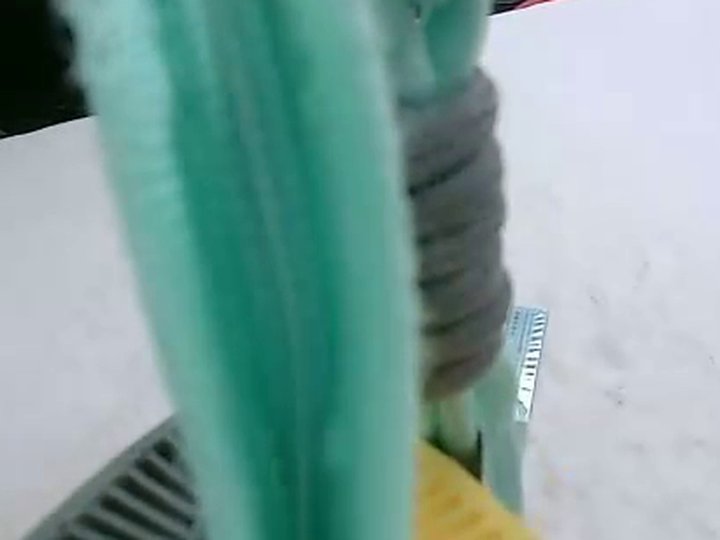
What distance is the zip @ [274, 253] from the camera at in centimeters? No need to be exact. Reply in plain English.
I'd estimate 12 centimeters.

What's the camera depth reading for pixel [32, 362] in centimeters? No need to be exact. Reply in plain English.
Close to 34 centimeters.

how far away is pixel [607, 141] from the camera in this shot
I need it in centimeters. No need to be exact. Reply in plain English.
Somewhere near 47 centimeters.

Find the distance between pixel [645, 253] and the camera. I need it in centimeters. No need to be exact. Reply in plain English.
I'd say 39 centimeters.

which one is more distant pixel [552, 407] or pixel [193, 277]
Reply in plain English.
My answer is pixel [552, 407].

